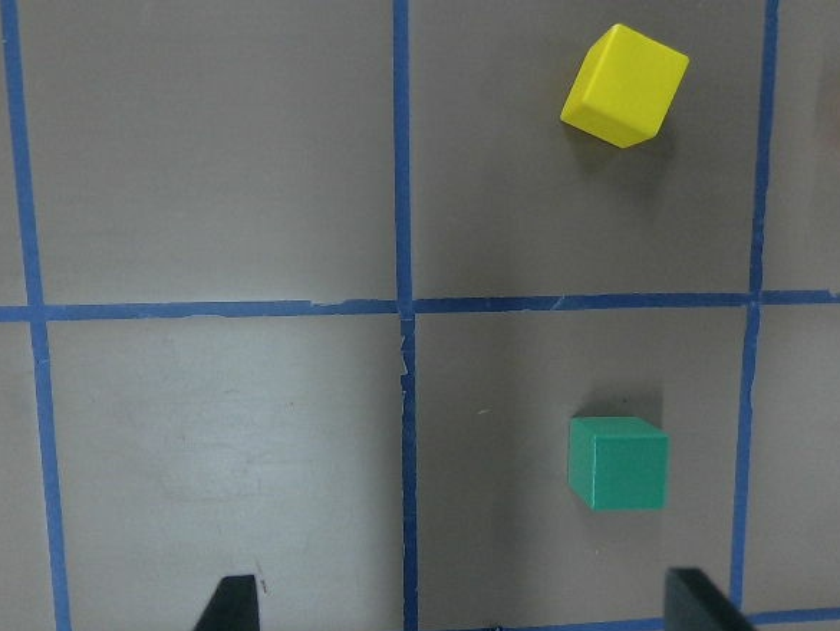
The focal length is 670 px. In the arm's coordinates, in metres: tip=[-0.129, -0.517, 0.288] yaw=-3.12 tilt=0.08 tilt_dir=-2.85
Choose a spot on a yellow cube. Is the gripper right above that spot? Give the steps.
Yellow cube: at (628, 79)
Going straight down, the gripper lands at: (394, 392)
Offset right in the image ≈ 0.137 m
Offset up in the image ≈ 0.189 m
Image right, in the arm's axes = (cos(yaw), sin(yaw)) = (cos(-3.12), sin(-3.12)) = (-1.000, -0.022)
Image up, in the arm's axes = (-sin(yaw), cos(yaw)) = (0.022, -1.000)
Move = offset right × image right + offset up × image up = 0.137 × (-1.000, -0.022) + 0.189 × (0.022, -1.000) = (-0.133, -0.192) m
Goal = tip + move = (-0.129, -0.517) + (-0.133, -0.192) = (-0.262, -0.709) m
Length of the move = √((-0.133)² + (-0.192)²) = 0.234 m
Lined up (within 0.02 m)? 0.234 ≥ 0.02, so no
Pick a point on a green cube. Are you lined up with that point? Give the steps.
Green cube: at (619, 453)
Going straight down, the gripper lands at: (394, 392)
Offset right in the image ≈ 0.138 m
Offset up in the image ≈ -0.035 m
Image right, in the arm's axes = (cos(yaw), sin(yaw)) = (cos(-3.12), sin(-3.12)) = (-1.000, -0.022)
Image up, in the arm's axes = (-sin(yaw), cos(yaw)) = (0.022, -1.000)
Move = offset right × image right + offset up × image up = 0.138 × (-1.000, -0.022) + (-0.035) × (0.022, -1.000) = (-0.139, 0.032) m
Goal = tip + move = (-0.129, -0.517) + (-0.139, 0.032) = (-0.268, -0.485) m
Length of the move = √((-0.139)² + 0.032²) = 0.143 m
Lined up (within 0.02 m)? 0.143 ≥ 0.02, so no
